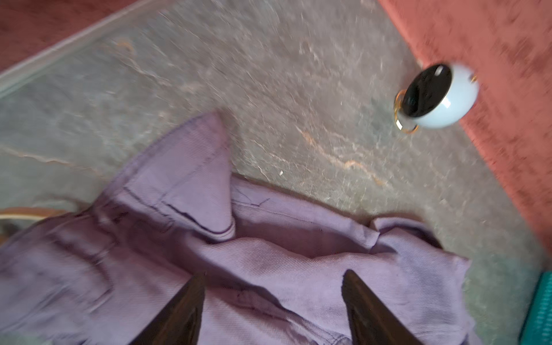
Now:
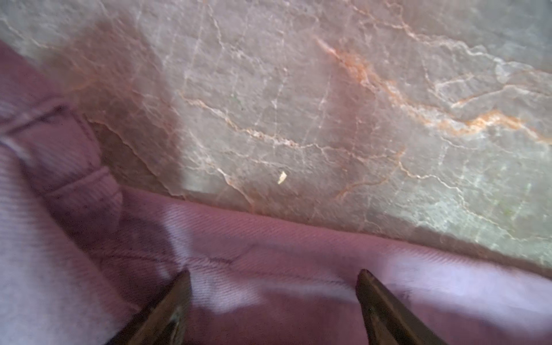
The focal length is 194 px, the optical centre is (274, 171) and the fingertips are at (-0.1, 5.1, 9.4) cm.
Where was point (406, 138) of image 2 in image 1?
[324, 165]
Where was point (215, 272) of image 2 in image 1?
[252, 209]
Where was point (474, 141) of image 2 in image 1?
[346, 169]
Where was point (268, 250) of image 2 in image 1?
[272, 202]
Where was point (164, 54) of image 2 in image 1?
[243, 121]
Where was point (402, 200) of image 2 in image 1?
[323, 188]
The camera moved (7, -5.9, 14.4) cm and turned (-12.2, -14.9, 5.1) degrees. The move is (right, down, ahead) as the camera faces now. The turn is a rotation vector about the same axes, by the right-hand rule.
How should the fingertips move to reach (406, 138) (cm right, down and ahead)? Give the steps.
Same point in image 1: (324, 165)
Lens distortion: small
Without the rotation = (324, 165) rotated by (12.2, 14.9, -5.1) degrees = (383, 112)
Parallax in y = 112 − 138 = -26 px
Pixels from centre = 112 − 171 = -59 px
Depth = (focal length × move down − pixels from centre × move ahead) / parallax = (194 × (-5.9) − (-59) × 14.4) / (-26) = (-1144.6 − (-849.6)) / (-26) = -295 / (-26) = 11.3 cm
Right of the camera = (x − centre x) × depth / focal length = (406 − 274) × 11.3 / 194 = 7.7 cm
Down from the camera = (y − centre y) × depth / focal length = (138 − 171) × 11.3 / 194 = -1.9 cm
Offset = (right, down, depth) − fingertips = (7.7, -1.9, 11.3) − (-0.1, 5.1, 9.4) = (7.8, -7.0, 1.9) cm
Would the fingertips close on that exact spot? no
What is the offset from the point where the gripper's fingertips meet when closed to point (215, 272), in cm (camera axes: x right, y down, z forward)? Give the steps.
Same point in image 1: (252, 209)
Lens distortion: small
Without the rotation = (252, 209) rotated by (12.2, 14.9, -5.1) degrees = (304, 167)
Parallax in y = 167 − 272 = -105 px
Pixels from centre = 167 − 171 = -4 px
Depth = (focal length × move down − pixels from centre × move ahead) / parallax = (194 × (-5.9) − (-4) × 14.4) / (-105) = (-1144.6 − (-57.6)) / (-105) = -1087 / (-105) = 10.4 cm
Right of the camera ≈ -3.1 cm
Down from the camera ≈ 5.0 cm
Offset = (right, down, depth) − fingertips = (-3.1, 5.0, 10.4) − (-0.1, 5.1, 9.4) = (-3.0, -0.1, 1.0) cm
Would the fingertips close on that exact spot? maybe
